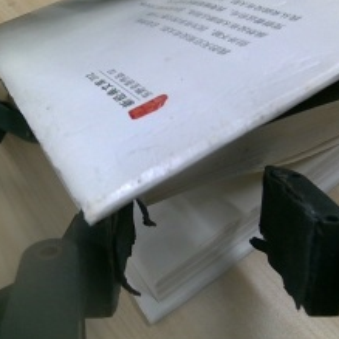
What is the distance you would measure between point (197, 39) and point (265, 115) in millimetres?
39

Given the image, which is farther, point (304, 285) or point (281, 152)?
point (281, 152)

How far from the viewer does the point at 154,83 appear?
0.284 feet

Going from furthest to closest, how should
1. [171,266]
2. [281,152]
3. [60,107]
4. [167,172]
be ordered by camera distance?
[171,266]
[281,152]
[60,107]
[167,172]

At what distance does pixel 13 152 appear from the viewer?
0.167 meters

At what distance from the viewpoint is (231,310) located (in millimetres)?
124

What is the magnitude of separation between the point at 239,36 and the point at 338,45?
26 millimetres

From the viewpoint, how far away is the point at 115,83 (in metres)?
0.090

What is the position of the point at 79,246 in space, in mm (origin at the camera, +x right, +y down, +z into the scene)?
(-18, 16, 69)

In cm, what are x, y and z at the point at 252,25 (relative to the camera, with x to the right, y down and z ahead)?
(2.4, -4.1, 9.7)

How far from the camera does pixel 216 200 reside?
140 millimetres

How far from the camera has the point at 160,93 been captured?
82mm

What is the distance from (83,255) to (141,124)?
1.21 inches

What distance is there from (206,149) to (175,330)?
0.270ft

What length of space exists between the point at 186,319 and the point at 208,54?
0.301ft

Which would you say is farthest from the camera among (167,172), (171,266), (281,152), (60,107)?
(171,266)

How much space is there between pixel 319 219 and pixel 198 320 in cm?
7.2

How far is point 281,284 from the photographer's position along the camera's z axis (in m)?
0.128

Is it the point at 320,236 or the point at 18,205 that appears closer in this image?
the point at 320,236

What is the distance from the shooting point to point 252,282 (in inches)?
5.07

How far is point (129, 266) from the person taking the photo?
0.134 meters

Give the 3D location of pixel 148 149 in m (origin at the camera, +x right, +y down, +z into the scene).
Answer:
(-0.004, -0.004, 0.069)
